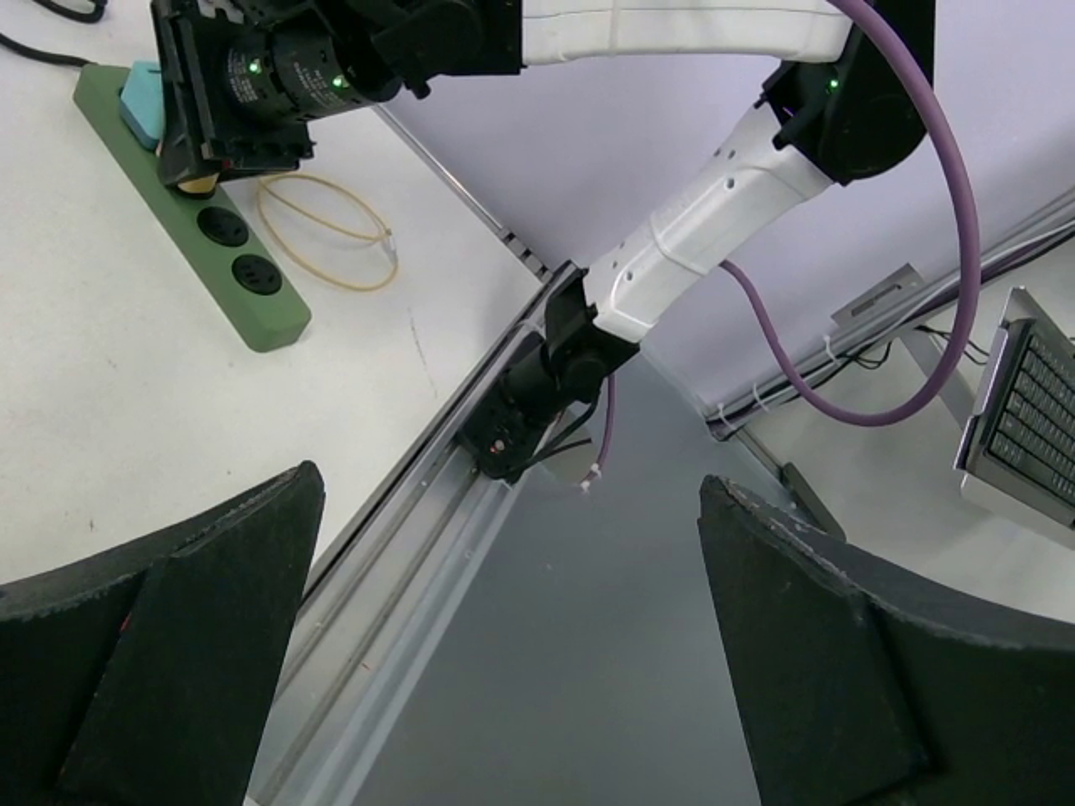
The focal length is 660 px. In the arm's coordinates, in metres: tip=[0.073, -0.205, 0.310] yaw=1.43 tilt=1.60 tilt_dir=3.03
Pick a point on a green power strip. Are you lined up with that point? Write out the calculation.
Green power strip: at (271, 318)
Where the gripper would land if lowered straight down: (139, 750)
Gap right in the picture ≈ -0.027 m, ignoring height (the point only appears right of the landing spot because of the viewpoint)
Gap up in the picture ≈ 0.280 m
Picture right, in the arm's axes = (cos(yaw), sin(yaw)) = (cos(1.43), sin(1.43)) = (0.140, 0.990)
Picture up, in the arm's axes = (-sin(yaw), cos(yaw)) = (-0.990, 0.140)
Move = gap right × picture right + gap up × picture up = -0.027 × (0.140, 0.990) + 0.280 × (-0.990, 0.140) = (-0.281, 0.012) m
Goal = tip + move = (0.073, -0.205) + (-0.281, 0.012) = (-0.208, -0.193) m
Length of the move = √((-0.281)² + 0.012²) = 0.281 m
Lined up (within 0.02 m)? 0.281 ≥ 0.02, so no
